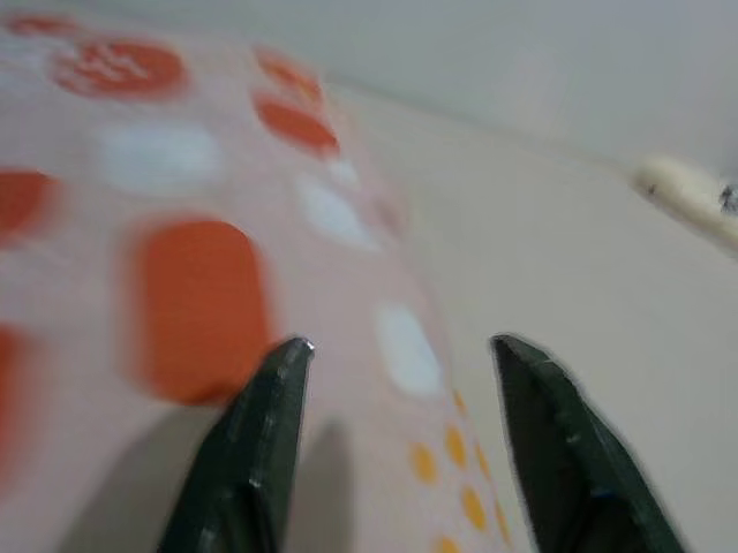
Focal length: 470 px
| lens-to-point at (126, 267) distance | 153 millimetres |
| farther item, the point at (574, 527) vs the point at (87, 250) | the point at (87, 250) |
| the point at (196, 393) camera distance | 136 millimetres |
| the point at (196, 393)–the point at (221, 519) distance | 76 millimetres |
| camera range to the point at (221, 519) | 65 millimetres |
| nearer to lens (the point at (588, 413) / the point at (309, 235)) | the point at (588, 413) |
| the point at (574, 527) distance from the point at (309, 235) | 165 millimetres |
